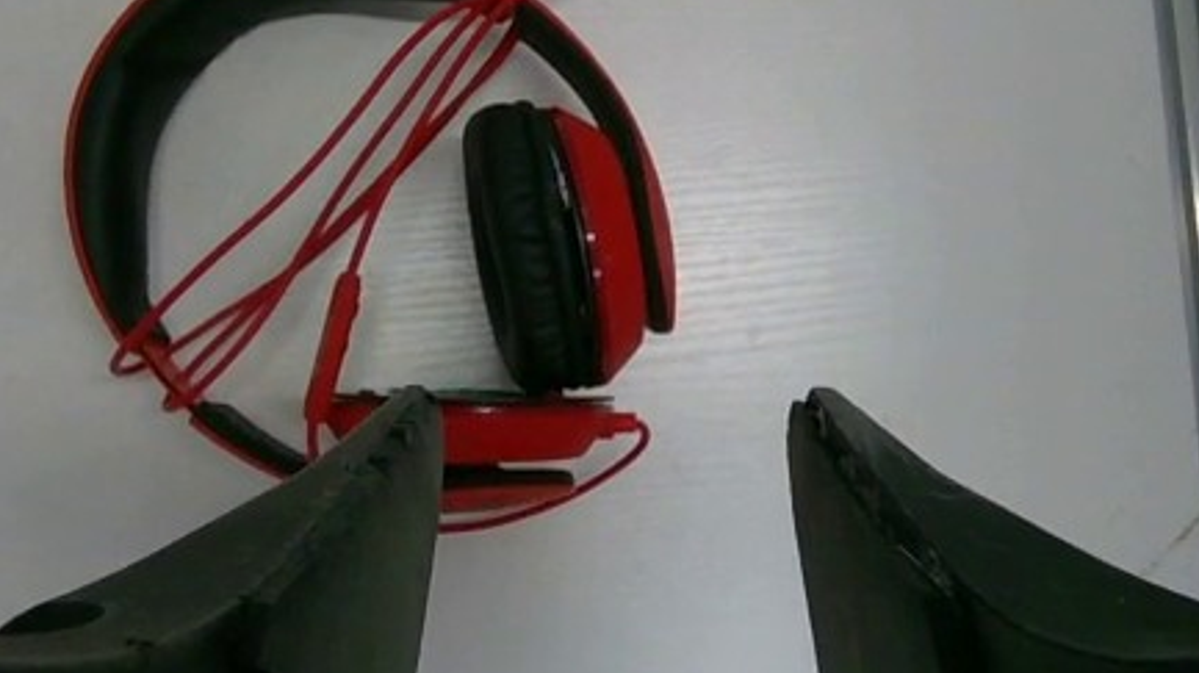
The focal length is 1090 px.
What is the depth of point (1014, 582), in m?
0.078
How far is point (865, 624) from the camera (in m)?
0.099
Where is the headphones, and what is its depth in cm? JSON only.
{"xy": [574, 256], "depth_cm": 29.3}
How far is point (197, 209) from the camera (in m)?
0.360
